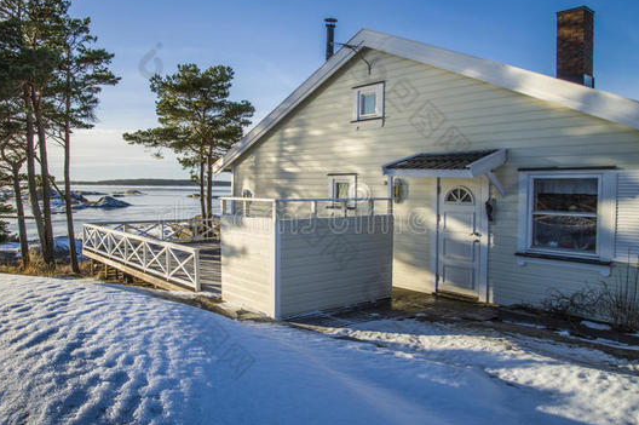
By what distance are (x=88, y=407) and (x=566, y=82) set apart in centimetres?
754

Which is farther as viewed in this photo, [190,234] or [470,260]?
[190,234]

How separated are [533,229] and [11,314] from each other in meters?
7.76

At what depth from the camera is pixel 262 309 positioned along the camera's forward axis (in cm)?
735

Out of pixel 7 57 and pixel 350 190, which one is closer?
pixel 350 190

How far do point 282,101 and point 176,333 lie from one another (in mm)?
8434

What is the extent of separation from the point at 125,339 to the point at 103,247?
41.6 ft

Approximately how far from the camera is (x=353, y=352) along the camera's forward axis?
4943mm

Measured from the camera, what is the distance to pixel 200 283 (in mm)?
9252

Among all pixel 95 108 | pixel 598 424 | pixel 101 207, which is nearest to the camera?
pixel 598 424

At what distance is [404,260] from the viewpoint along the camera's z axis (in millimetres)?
9397

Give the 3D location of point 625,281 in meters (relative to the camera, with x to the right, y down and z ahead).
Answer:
(4.65, 1.05, 6.57)

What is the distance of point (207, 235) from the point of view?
17.0 meters

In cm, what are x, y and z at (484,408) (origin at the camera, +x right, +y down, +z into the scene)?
(138, 165, 357)

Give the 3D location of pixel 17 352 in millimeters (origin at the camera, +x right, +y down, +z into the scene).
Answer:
(-2561, 1190, 3405)

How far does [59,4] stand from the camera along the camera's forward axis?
16.2 meters

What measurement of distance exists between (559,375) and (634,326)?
10.3 ft

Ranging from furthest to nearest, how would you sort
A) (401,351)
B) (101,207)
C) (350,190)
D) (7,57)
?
(101,207), (7,57), (350,190), (401,351)

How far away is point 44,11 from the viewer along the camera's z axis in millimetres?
15987

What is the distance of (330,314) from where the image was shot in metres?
7.55

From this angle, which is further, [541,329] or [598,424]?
[541,329]

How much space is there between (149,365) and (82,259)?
22985 mm

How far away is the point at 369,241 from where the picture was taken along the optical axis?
8299 mm
